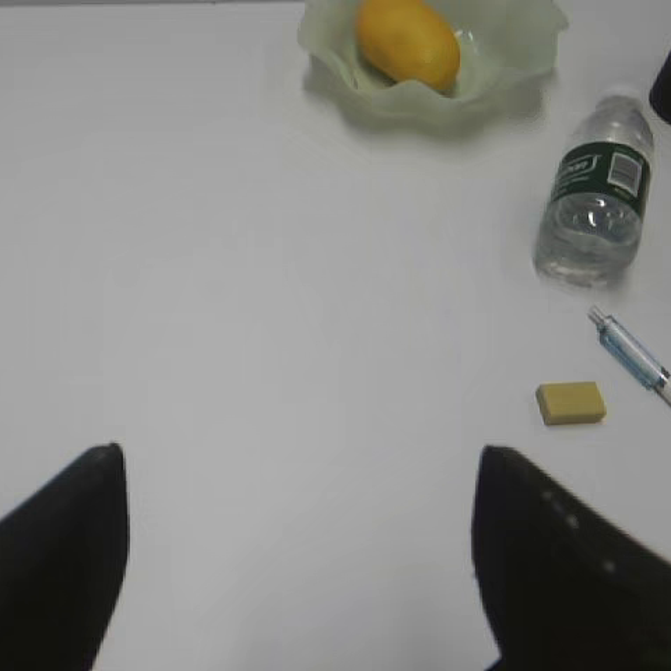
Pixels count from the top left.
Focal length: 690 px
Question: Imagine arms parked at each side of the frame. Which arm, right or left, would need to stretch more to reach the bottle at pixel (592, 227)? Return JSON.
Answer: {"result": "left"}

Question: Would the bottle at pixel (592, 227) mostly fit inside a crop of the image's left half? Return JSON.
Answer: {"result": "no"}

